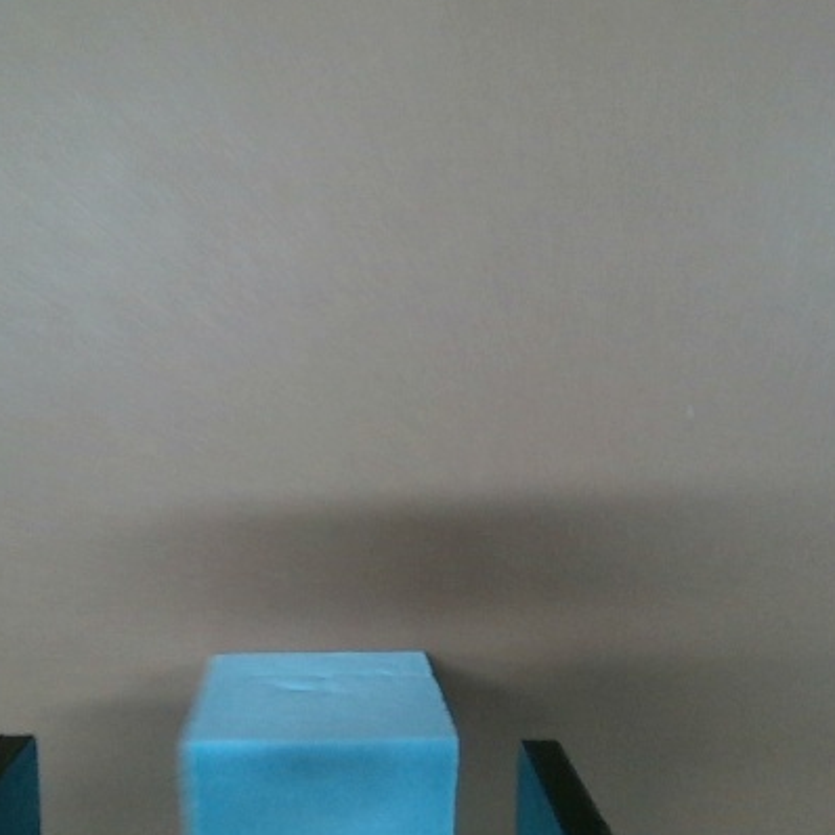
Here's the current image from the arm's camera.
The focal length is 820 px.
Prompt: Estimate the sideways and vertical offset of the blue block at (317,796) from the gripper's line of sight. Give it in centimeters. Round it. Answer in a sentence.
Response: In the plane perpendicular to the gripper's axis, the tool must move to align with the blue block at (317,796) by 1 cm to the right and 1 cm down.

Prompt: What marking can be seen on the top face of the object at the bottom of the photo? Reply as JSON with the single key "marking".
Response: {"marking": "small crease or wrinkle"}

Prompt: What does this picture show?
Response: A light blue block sits on a plain greyish-brown surface, with the tips of a gripper's fingers on either side of it.

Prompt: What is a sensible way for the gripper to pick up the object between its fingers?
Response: Close the fingers gently on its two opposite sides, keeping it centred, then lift.

